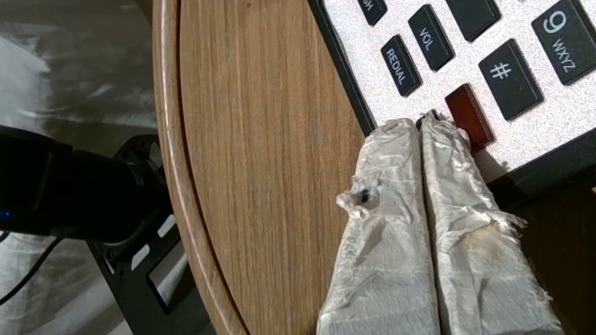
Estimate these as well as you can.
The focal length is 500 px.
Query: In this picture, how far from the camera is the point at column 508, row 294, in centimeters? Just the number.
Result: 7.5
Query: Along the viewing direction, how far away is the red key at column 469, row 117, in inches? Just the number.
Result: 4.4
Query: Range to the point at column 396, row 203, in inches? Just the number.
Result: 3.6
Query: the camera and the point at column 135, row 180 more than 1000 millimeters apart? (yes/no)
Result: No
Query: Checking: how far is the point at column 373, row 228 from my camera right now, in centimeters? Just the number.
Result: 8.8
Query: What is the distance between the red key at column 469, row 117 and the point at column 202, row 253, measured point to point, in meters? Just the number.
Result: 0.206
